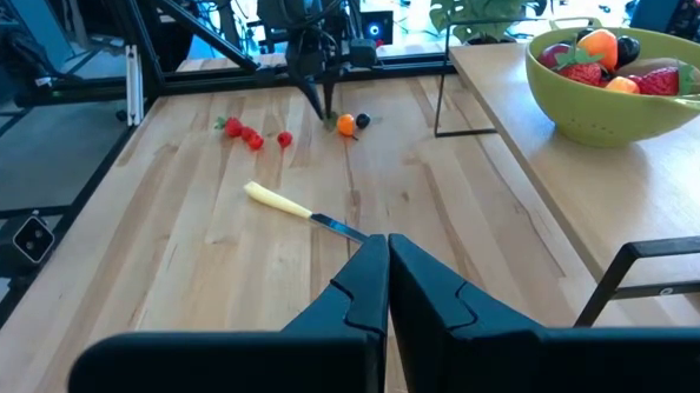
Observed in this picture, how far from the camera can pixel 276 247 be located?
460 mm

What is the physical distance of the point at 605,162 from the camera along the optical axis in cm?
32.1

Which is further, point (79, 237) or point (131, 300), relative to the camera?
point (79, 237)

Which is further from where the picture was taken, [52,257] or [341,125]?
[341,125]

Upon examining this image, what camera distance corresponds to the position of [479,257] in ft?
1.425

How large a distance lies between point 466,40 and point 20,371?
718 millimetres

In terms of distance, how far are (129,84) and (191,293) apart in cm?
48.3

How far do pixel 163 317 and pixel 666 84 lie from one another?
485mm

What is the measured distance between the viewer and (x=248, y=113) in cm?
70.7

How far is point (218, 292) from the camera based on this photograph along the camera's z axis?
0.415 m

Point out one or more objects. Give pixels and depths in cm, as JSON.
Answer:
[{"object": "green bowl", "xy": [607, 111], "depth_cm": 28.1}]

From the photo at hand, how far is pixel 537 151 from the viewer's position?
0.339 m

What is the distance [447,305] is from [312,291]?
1.179 ft

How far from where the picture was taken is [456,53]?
51.0 centimetres

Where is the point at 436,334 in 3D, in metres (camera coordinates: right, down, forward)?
(0.015, 0.024, 0.067)

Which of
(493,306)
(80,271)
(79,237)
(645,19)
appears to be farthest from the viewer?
(645,19)

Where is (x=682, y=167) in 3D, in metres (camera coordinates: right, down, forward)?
(0.279, -0.024, 0.312)

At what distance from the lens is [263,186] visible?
548 mm
